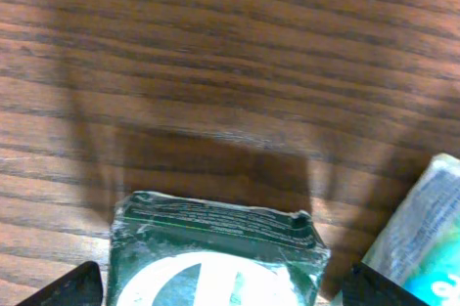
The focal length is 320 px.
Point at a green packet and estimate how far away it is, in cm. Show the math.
Pixel: (218, 264)
Edges: (110, 265), (320, 281)
Apparent span = sqrt((320 - 110)^2 + (281 - 265)^2) = 211 px
Real span: about 5.8 cm
Distance from the camera = focal length * real span / apparent span = 320 * 5.8 / 211 = 8.8 cm
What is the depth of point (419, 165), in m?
0.104
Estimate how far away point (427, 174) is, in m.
0.098
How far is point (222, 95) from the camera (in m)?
0.094
